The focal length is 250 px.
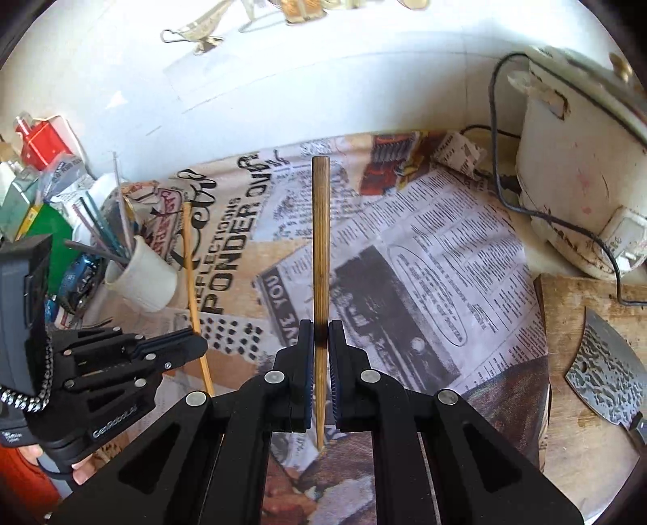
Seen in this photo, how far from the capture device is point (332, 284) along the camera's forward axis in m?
0.265

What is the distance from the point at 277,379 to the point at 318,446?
0.163 metres

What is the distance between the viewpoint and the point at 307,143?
337 mm

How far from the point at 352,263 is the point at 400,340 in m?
0.099

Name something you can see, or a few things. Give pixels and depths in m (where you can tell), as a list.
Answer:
- white rice cooker (578, 173)
- darker brown chopstick (320, 242)
- patterned cleaver blade (607, 372)
- white cup (142, 278): 0.277 m
- wooden cutting board (561, 328)

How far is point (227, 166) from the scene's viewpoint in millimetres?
385

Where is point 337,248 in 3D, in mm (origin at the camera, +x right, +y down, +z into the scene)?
(25, -22, 290)

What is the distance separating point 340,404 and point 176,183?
511mm

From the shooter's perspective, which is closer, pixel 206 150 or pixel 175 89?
pixel 175 89

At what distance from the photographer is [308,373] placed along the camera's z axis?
0.081 metres

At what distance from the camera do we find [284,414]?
0.066 meters

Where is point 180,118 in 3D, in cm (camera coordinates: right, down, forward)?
(-23.6, -25.8, 33.3)

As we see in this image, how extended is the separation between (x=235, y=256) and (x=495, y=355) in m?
0.333

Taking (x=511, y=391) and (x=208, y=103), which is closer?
(x=511, y=391)

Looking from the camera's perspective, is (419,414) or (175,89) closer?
(419,414)

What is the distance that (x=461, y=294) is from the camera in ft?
0.718

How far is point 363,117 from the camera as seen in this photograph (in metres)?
0.314

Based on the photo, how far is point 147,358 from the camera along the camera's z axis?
0.410ft
